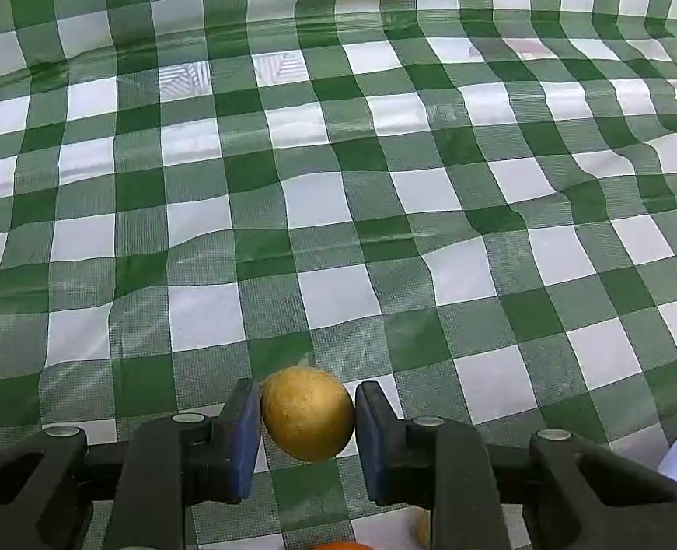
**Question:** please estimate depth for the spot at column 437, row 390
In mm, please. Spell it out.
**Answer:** two hundred forty-seven millimetres

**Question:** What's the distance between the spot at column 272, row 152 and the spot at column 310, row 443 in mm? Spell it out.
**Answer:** two hundred nine millimetres

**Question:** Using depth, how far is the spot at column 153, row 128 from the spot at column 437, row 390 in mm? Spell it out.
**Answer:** two hundred fifteen millimetres

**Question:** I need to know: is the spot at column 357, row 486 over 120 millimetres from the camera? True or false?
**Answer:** true

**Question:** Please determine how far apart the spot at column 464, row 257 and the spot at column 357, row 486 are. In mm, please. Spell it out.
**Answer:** one hundred twenty-two millimetres

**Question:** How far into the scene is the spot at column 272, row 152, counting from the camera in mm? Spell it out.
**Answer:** three hundred eleven millimetres

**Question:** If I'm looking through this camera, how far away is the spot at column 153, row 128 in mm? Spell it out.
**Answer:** three hundred nineteen millimetres

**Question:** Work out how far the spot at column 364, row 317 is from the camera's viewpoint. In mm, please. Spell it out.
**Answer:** two hundred sixty millimetres

